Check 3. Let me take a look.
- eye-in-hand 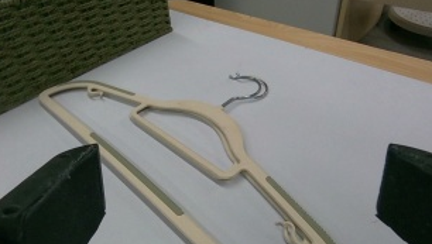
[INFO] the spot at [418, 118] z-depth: 31.9 centimeters
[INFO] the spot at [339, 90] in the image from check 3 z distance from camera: 36.7 centimeters
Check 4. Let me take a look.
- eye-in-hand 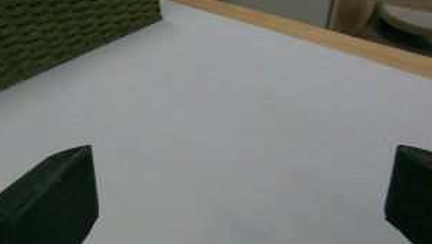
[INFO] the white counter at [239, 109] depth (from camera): 33.2 centimeters
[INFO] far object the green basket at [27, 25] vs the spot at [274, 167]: The green basket at [27, 25]
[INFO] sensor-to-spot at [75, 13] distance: 41.4 centimeters
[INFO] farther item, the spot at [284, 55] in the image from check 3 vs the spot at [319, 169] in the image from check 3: The spot at [284, 55] in the image from check 3
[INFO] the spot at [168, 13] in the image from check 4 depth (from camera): 54.8 centimeters
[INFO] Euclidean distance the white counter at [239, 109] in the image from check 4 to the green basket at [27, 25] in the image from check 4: 28.0 centimeters
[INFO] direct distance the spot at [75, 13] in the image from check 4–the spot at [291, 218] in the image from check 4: 37.6 centimeters
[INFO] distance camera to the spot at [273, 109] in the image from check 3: 35.0 centimeters
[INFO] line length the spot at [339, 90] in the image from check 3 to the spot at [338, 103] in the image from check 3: 2.6 centimeters
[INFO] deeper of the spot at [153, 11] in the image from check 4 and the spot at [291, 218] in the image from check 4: The spot at [153, 11] in the image from check 4
